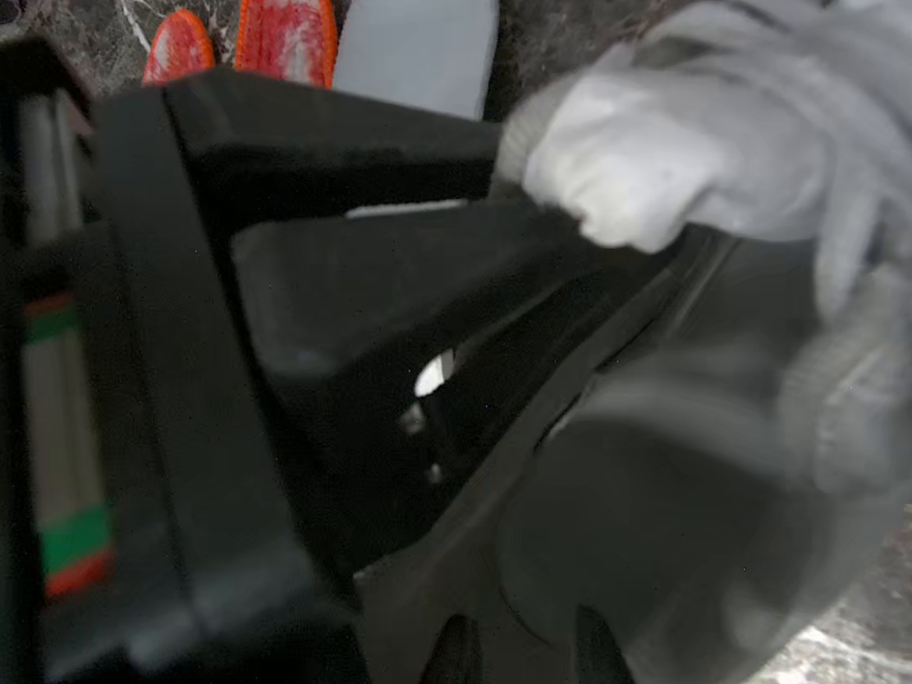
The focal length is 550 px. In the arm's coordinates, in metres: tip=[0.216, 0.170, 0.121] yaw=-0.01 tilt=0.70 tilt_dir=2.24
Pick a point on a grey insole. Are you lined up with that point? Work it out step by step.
Grey insole: pixel (421, 15)
Going straight down, the gripper lands at: (667, 499)
Offset right in the picture ~ -0.094 m
Offset up in the picture ~ 0.179 m
Picture right, in the arm's axes = (cos(yaw), sin(yaw)) = (cos(-0.01), sin(-0.01)) = (1.000, -0.010)
Picture up, in the arm's axes = (-sin(yaw), cos(yaw)) = (0.010, 1.000)
Move = offset right * picture right + offset up * picture up = -0.094 * (1.000, -0.010) + 0.179 * (0.010, 1.000) = (-0.092, 0.180) m
Target = tip + move = (0.216, 0.170) + (-0.092, 0.180) = (0.124, 0.350) m
Distance to move = sqrt((-0.092)**2 + 0.180**2) = 0.202 m
Lined up (within 0.02 m)? 0.202 >= 0.02, so no
